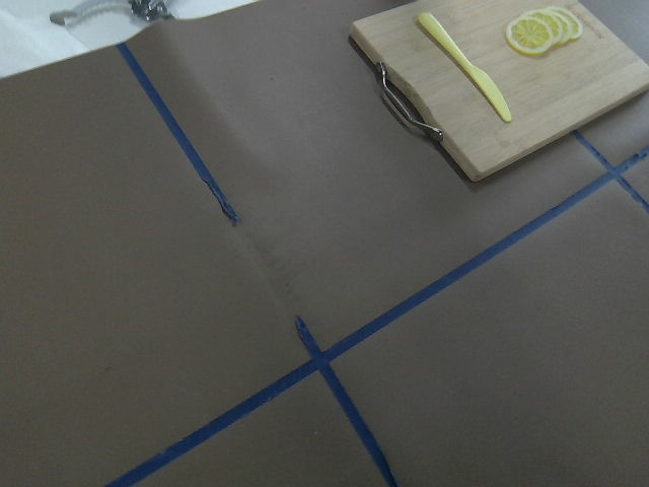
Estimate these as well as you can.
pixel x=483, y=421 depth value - 38.7 cm.
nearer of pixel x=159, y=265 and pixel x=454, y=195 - Pixel x=159, y=265.
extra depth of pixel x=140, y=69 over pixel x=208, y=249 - 7.4 cm.
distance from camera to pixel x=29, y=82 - 45.8 cm.
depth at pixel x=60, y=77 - 46.6 cm.
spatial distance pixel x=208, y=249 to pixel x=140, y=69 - 21.8 cm.
